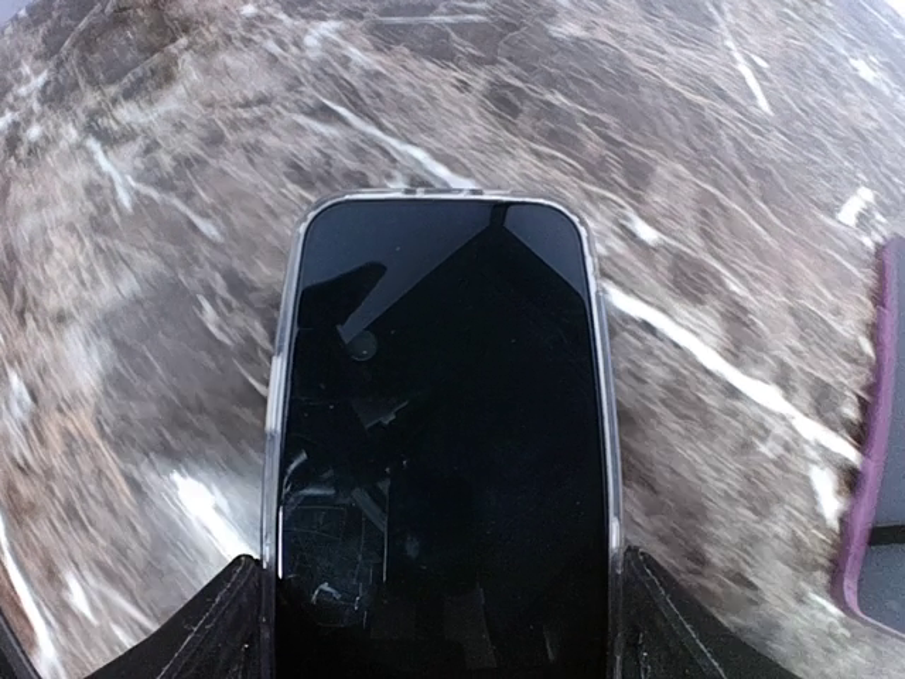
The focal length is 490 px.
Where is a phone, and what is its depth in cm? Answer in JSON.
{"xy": [444, 536], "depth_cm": 9.2}
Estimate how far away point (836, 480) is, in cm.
10.7
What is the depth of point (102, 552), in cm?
9.5
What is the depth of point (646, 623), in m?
0.065
